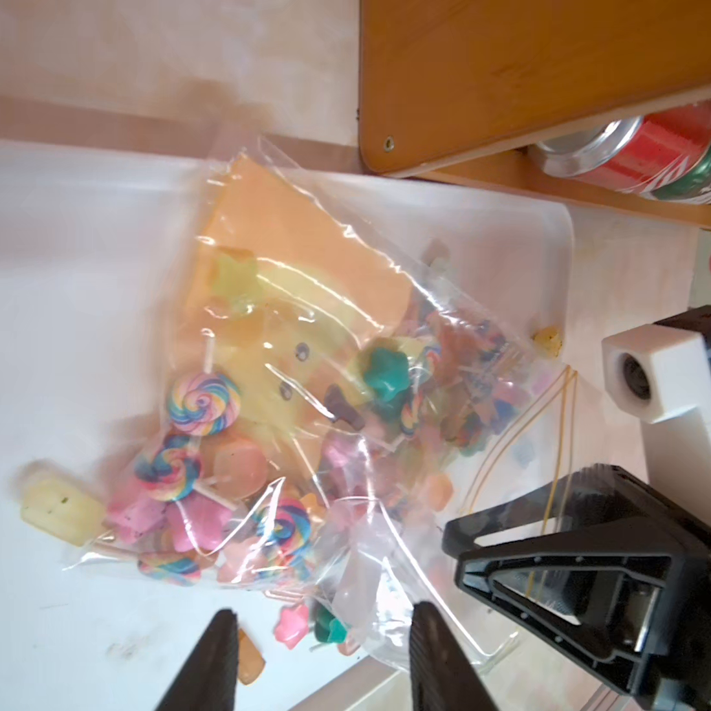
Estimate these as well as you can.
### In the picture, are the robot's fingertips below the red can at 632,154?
Yes.

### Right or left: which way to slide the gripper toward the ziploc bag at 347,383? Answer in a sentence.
Relative to the gripper, the ziploc bag at 347,383 is on the right.

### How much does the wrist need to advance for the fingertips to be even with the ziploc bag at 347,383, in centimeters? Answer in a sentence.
The approach depth from the fingertips to the ziploc bag at 347,383 is about 11.5 cm.

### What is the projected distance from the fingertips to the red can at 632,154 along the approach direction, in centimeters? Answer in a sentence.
The red can at 632,154 lies ahead of the gripper tips, along the gripper axis, by 18.1 cm.

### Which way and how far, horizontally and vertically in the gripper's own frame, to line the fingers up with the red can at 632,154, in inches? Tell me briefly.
Move 6.3 in to the right and 3.3 in up.

